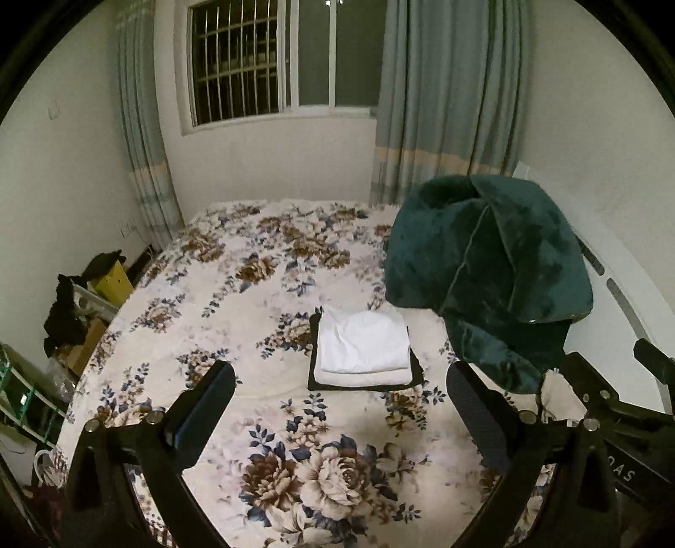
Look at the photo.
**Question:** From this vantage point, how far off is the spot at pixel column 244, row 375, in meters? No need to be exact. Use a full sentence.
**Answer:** Seen from the camera, the spot at pixel column 244, row 375 lies at a depth of 0.66 m.

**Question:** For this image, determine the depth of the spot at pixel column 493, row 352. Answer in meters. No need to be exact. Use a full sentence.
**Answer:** The range from the camera to the spot at pixel column 493, row 352 is 0.67 m.

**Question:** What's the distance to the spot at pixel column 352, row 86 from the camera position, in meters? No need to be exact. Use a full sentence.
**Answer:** The spot at pixel column 352, row 86 sits 1.28 m from the camera.

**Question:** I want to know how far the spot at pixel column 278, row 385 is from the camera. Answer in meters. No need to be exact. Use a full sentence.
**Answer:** Measured from the camera, the spot at pixel column 278, row 385 is 0.65 m away.

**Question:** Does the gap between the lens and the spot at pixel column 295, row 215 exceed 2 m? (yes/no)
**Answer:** no

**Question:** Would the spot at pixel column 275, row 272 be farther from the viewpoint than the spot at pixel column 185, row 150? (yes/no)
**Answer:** no

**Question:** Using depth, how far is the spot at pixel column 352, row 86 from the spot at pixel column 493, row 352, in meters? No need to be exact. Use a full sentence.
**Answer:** The distance of the spot at pixel column 352, row 86 from the spot at pixel column 493, row 352 is about 1.61 m.

